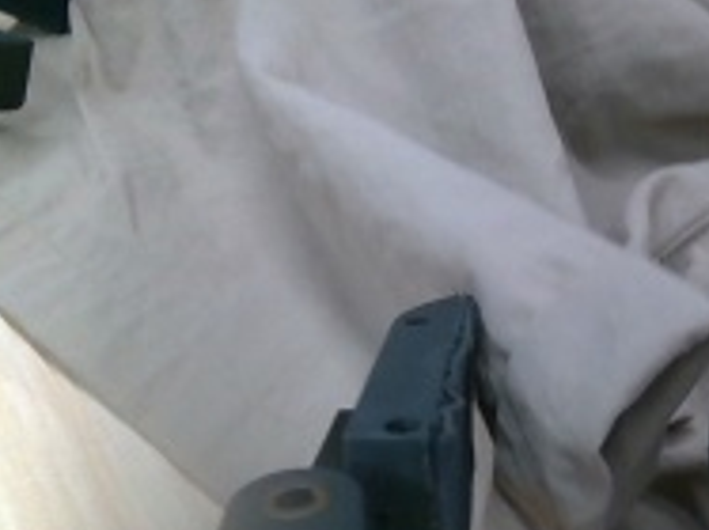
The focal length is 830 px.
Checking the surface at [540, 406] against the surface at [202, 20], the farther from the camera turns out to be the surface at [202, 20].
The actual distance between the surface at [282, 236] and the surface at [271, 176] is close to two centimetres.
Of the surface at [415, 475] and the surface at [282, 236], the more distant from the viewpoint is the surface at [282, 236].
